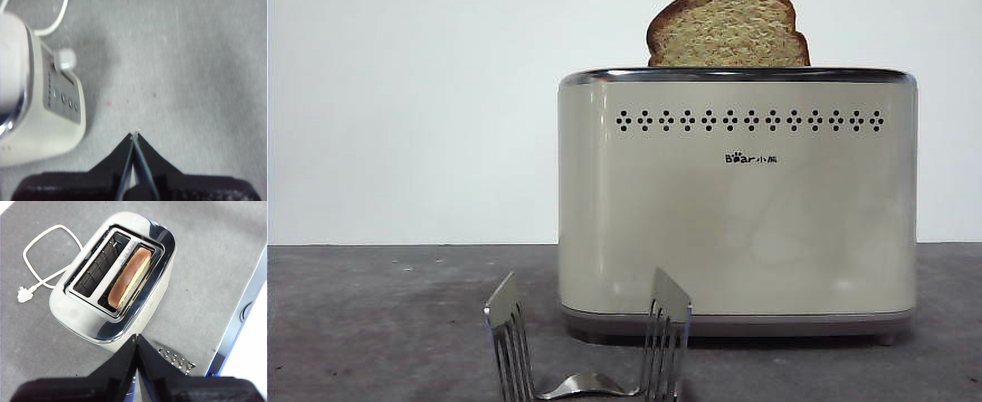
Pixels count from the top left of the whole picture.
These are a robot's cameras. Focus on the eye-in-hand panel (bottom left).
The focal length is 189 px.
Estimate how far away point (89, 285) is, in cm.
37.5
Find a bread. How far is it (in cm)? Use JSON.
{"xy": [129, 278], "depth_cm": 27.6}
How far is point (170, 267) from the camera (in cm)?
39.2
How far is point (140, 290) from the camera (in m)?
0.321
